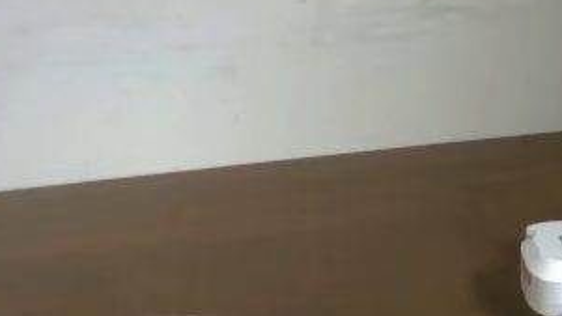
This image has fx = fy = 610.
- sensor-to-point at (381, 10) distance: 56.7 centimetres
- nearest to cam (the point at (419, 191)|the point at (21, 174)): the point at (419, 191)
- the point at (99, 202)/the point at (322, 255) closer to camera: the point at (322, 255)
- the point at (79, 47) depth value: 60.1 centimetres
- the point at (79, 47) / the point at (163, 245) distance: 22.0 centimetres
- the point at (163, 245) camera depth: 50.4 centimetres
- point-to-point distance the point at (381, 10)–the point at (419, 191): 17.2 centimetres
